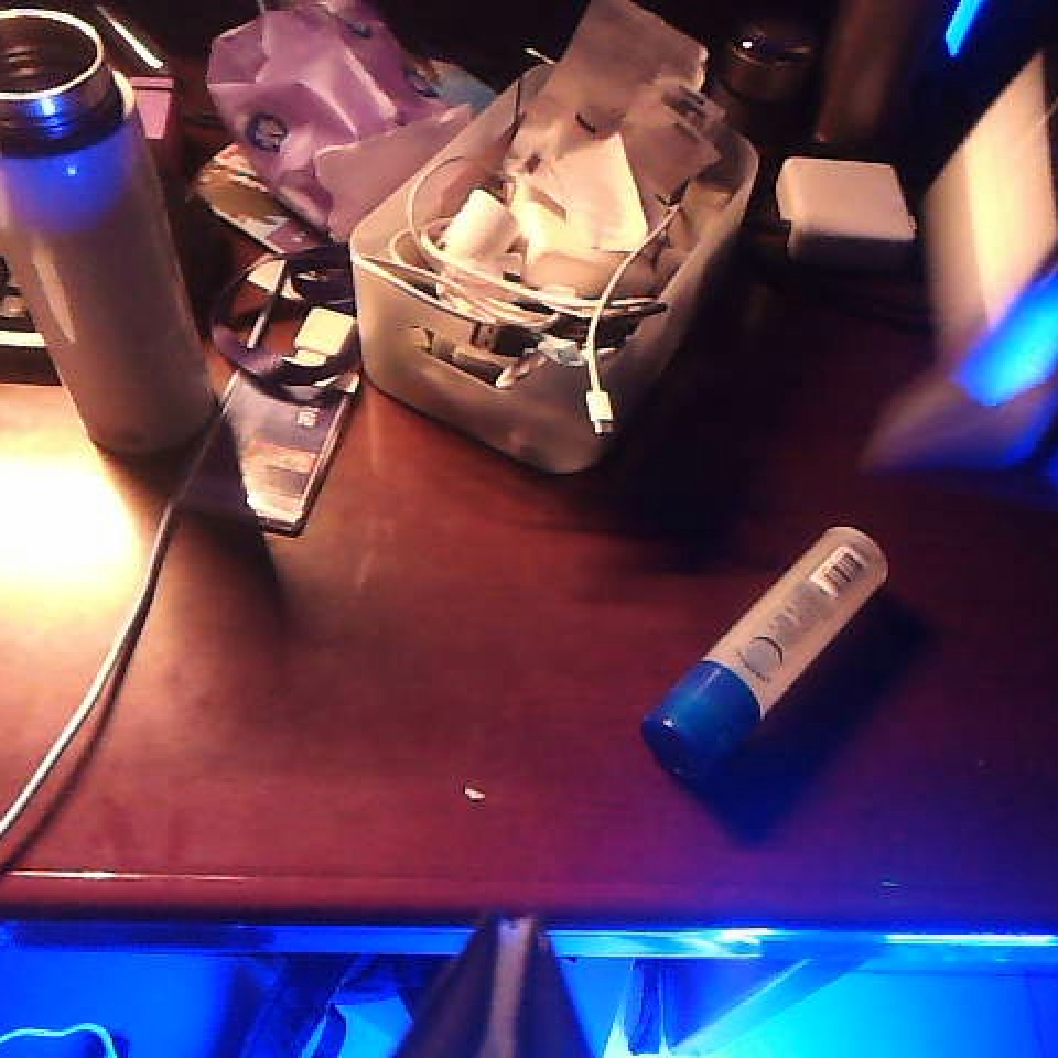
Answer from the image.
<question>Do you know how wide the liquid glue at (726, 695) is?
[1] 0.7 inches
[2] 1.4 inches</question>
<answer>2</answer>
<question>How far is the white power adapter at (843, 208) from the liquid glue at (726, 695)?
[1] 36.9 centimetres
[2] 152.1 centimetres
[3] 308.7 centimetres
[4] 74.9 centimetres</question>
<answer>1</answer>
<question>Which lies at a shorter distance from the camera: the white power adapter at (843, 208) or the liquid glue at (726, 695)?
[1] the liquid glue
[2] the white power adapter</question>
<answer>1</answer>
